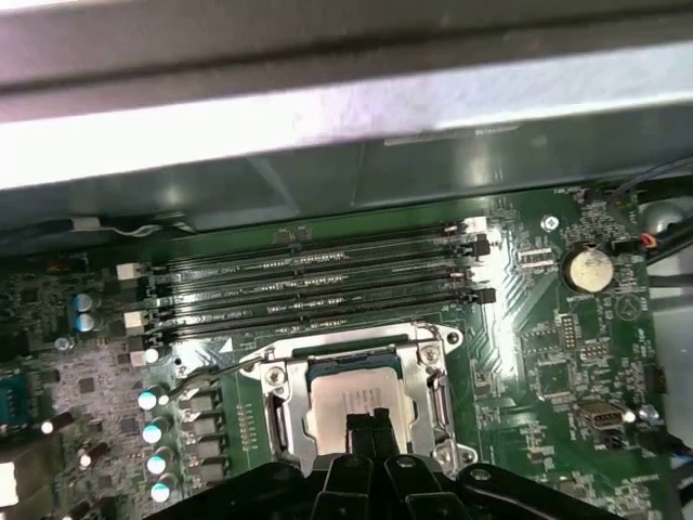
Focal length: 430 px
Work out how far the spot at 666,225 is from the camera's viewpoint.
21.3 centimeters.
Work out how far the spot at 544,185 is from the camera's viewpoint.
19.8 centimeters.
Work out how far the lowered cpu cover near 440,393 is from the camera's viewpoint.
19.1 centimeters.
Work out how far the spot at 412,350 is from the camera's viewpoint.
19.0 centimeters.
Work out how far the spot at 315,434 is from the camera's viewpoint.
18.9 centimeters.
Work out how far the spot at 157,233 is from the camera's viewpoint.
18.8 centimeters.
